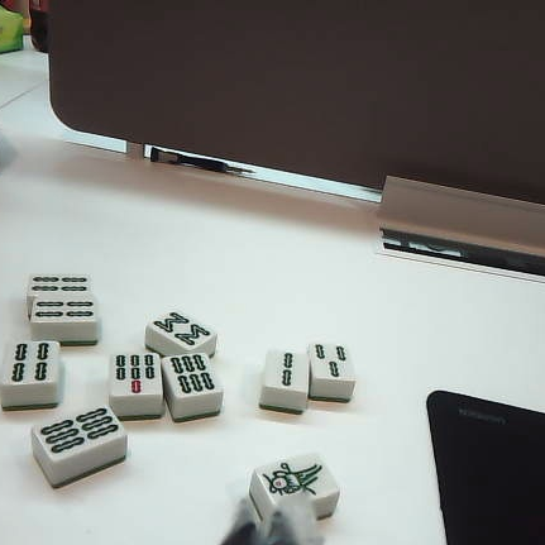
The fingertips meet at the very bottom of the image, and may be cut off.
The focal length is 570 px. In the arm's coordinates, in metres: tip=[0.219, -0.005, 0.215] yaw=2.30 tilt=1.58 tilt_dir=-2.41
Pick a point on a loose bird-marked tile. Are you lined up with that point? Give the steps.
Loose bird-marked tile: pixel (295, 486)
Going straight down, the gripper lands: below the image
Gap right in the image ≈ 0.022 m
Gap up in the image ≈ 0.173 m
Image right, in the arm's axes = (cos(yaw), sin(yaw)) = (cos(2.30), sin(2.30)) = (-0.666, 0.746)
Image up, in the arm's axes = (-sin(yaw), cos(yaw)) = (-0.746, -0.666)
Move = gap right · image right + gap up · image up = 0.022 · (-0.666, 0.746) + 0.173 · (-0.746, -0.666) = (-0.144, -0.099) m
Target = tip + move = (0.219, -0.005) + (-0.144, -0.099) = (0.075, -0.104) m
Length of the move = √((-0.144)² + (-0.099)²) = 0.175 m
Lined up (within 0.02 m)? 0.175 ≥ 0.02, so no
